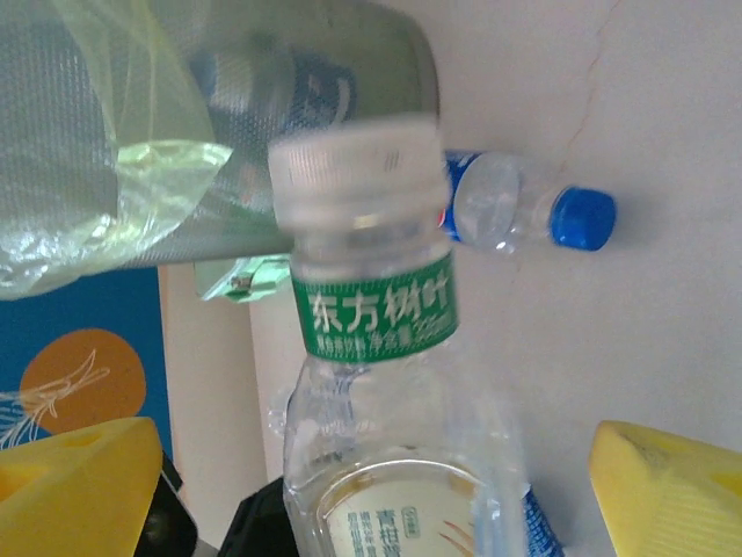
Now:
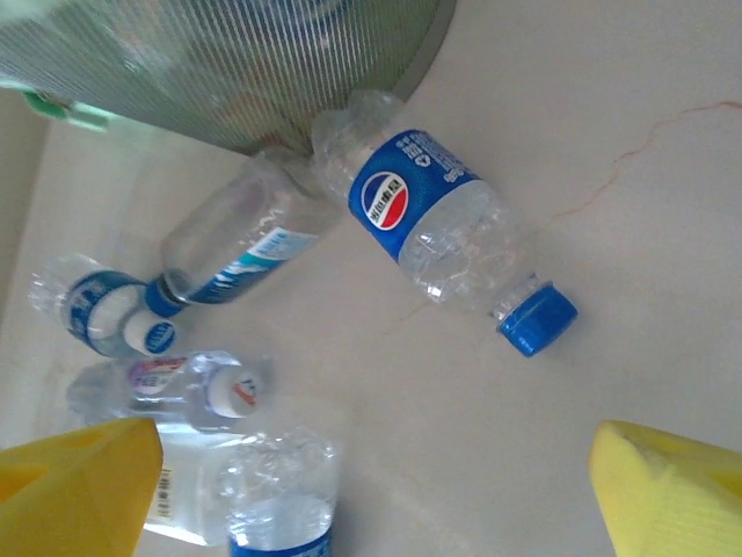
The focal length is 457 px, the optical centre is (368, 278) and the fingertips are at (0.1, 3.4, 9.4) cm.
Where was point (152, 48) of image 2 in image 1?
[259, 196]
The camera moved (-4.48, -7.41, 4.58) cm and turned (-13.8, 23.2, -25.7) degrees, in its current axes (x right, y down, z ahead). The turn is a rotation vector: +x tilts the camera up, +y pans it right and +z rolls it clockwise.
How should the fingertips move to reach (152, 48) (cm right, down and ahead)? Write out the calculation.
Match in image 1: (259, 196)
Lens distortion: small
Without the rotation = (259, 196) rotated by (13.8, -23.2, 25.7) degrees = (107, -54)
Parallax in y = -54 - 48 = -102 px
Pixels from centre = -54 - 278 = -332 px
Depth = (focal length × move down - pixels from centre × move ahead) / parallax = (457 × (-7.41) - (-332) × 4.58) / (-102) = (-3386.37 - (-1520.56)) / (-102) = -1865.81 / (-102) = 18.3 cm
Right of the camera ≈ -8.8 cm
Down from the camera ≈ -9.3 cm
From the fingertips = (right, down, depth) - fingertips = (-8.8, -9.3, 18.3) - (0.1, 3.4, 9.4) = (-8.9, -12.7, 8.9) cm
Would closing now pinch that exact spot? no
